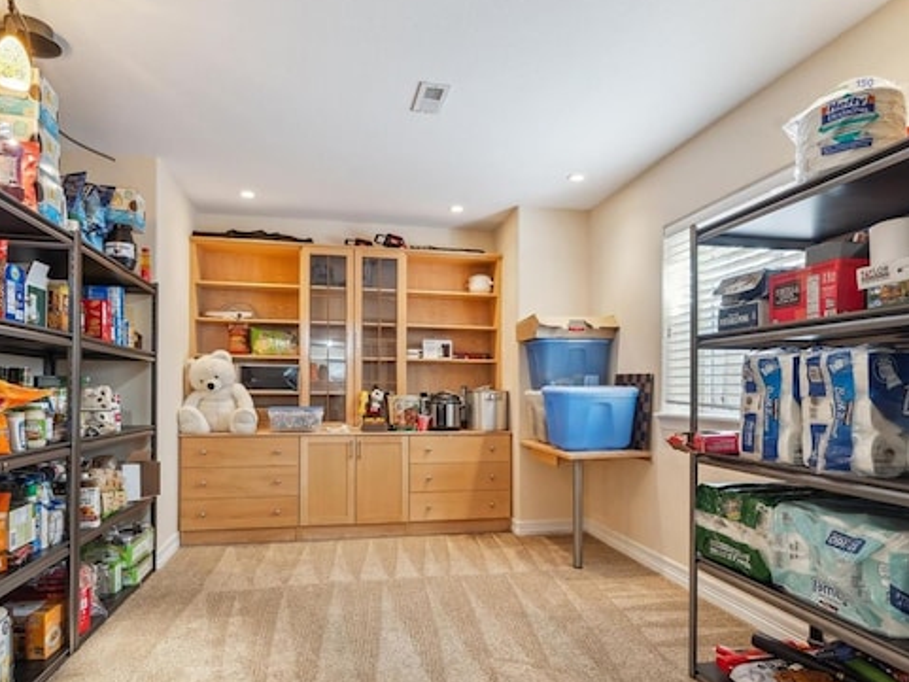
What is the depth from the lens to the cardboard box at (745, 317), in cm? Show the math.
Opposite edges: (716, 318), (767, 312)
True size across the line of sight ~ 17.6 cm
Size in the image = sqrt((767 - 716)**2 + (318 - 312)**2) = 51 px
Focal length ~ 560 px
Distance from the camera = focal length * true size / size in the image = 560 * 17.6 / 51 = 193.3 cm
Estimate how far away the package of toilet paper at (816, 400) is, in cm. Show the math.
Opposite edges: (812, 348), (816, 468)
True size across the line of sight ~ 34.0 cm
Size in the image = sqrt((816 - 812)**2 + (468 - 348)**2) = 120 px
Distance from the camera = focal length * true size / size in the image = 560 * 34.0 / 120 = 158.7 cm
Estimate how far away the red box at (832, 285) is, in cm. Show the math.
Opposite edges: (835, 258), (835, 315)
True size across the line of sight ~ 15.9 cm
Size in the image = 315 - 258 = 57 px
Distance from the camera = focal length * true size / size in the image = 560 * 15.9 / 57 = 156.2 cm
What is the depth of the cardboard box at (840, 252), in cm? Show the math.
Opposite edges: (805, 253), (868, 250)
True size across the line of sight ~ 18.4 cm
Size in the image = sqrt((868 - 805)**2 + (253 - 250)**2) = 63 px
Distance from the camera = focal length * true size / size in the image = 560 * 18.4 / 63 = 163.6 cm
